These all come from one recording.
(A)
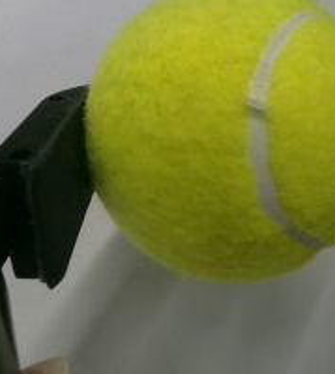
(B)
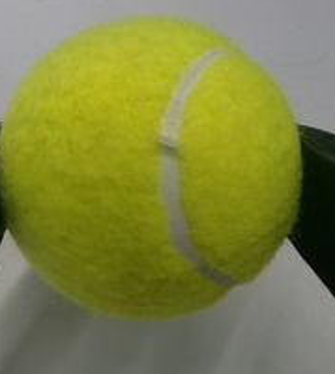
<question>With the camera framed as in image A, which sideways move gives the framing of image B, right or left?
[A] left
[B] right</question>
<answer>[B]</answer>
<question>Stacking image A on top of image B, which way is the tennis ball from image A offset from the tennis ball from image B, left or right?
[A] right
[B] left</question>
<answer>[A]</answer>
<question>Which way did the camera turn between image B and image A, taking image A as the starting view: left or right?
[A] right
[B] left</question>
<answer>[A]</answer>
